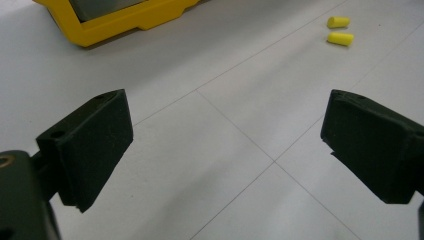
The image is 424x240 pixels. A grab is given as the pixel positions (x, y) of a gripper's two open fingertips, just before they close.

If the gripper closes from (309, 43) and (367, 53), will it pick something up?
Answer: No

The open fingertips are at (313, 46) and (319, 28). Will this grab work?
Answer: No

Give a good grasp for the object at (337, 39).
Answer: [[310, 34], [365, 50]]

